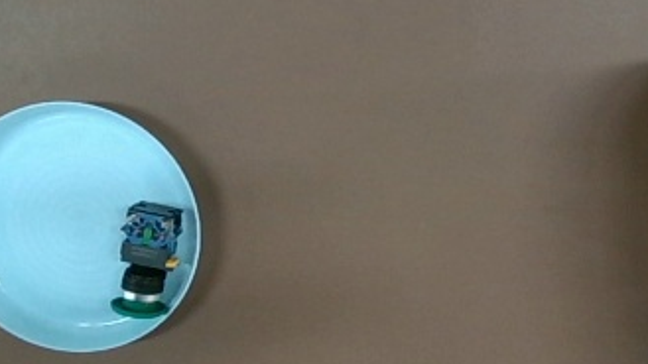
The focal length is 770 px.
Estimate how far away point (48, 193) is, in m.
0.557
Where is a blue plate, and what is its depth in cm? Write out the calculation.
Pixel: (44, 182)
Endpoints: (71, 103), (71, 351)
Span in the image = 351 − 103 = 248 px
Physical span ≈ 18.3 cm
Depth = focal length × physical span / span in the image = 770 × 18.3 / 248 = 56.8 cm
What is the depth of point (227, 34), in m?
0.541
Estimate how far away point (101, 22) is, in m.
0.539
